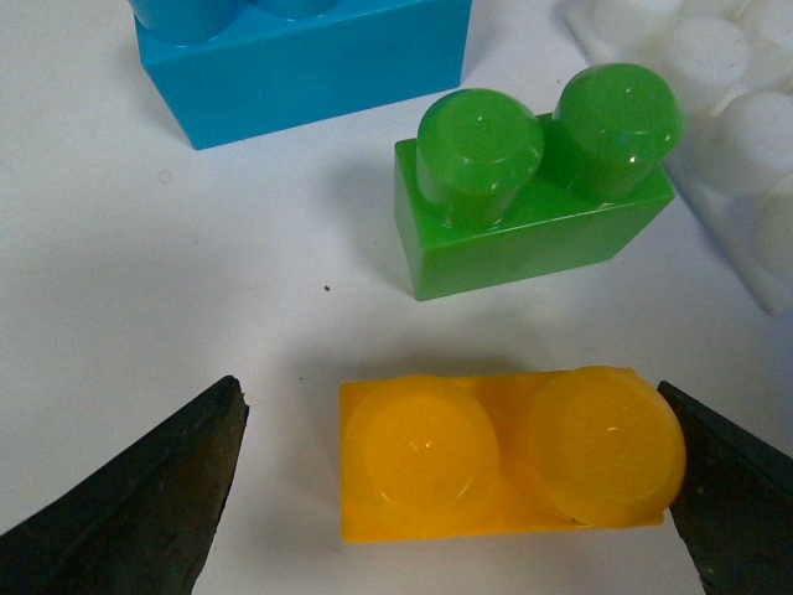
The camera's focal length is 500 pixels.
Is the yellow block at 508,458 at a distance of less than 0.85 centimeters from the tips of the gripper fingers?

No

